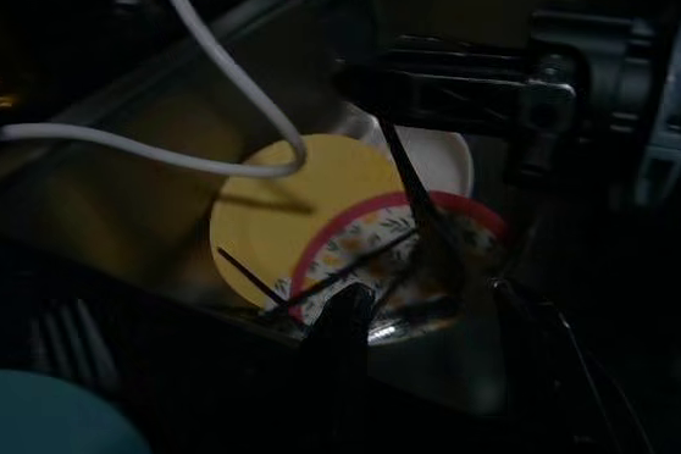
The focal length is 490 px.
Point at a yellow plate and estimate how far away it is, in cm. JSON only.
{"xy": [266, 220], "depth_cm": 49.7}
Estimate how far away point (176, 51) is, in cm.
45.5
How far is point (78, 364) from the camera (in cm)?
17.9
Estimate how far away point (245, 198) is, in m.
0.505
